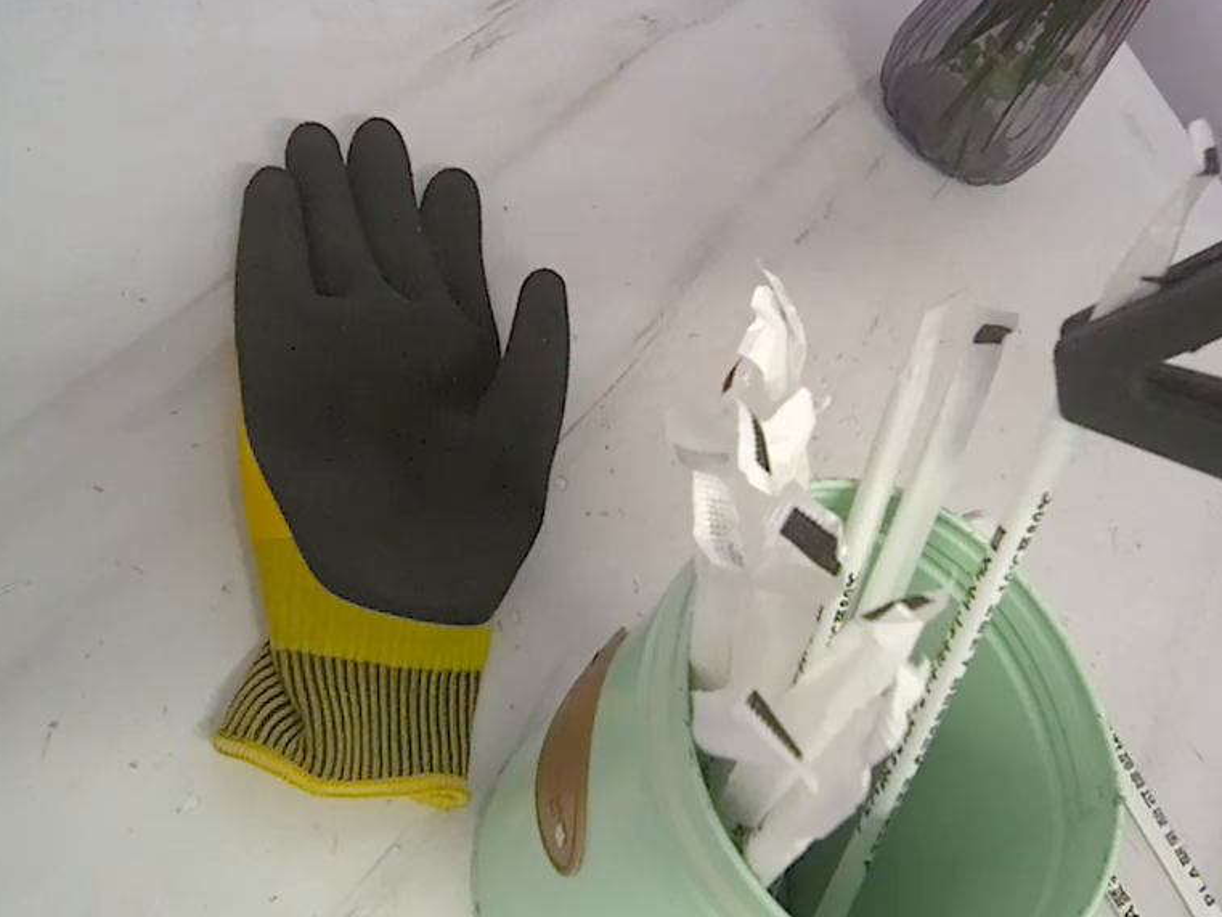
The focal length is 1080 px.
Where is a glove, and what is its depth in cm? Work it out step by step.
Location: (399, 418)
Endpoints: (379, 795), (409, 166)
Apparent size = √((409 − 379)² + (795 − 166)²) = 630 px
True size ≈ 21.9 cm
Distance from the camera = focal length × true size ÷ apparent size = 1080 × 21.9 ÷ 630 = 37.5 cm
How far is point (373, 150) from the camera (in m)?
0.41
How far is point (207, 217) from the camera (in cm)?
39.8
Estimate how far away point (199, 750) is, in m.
0.31
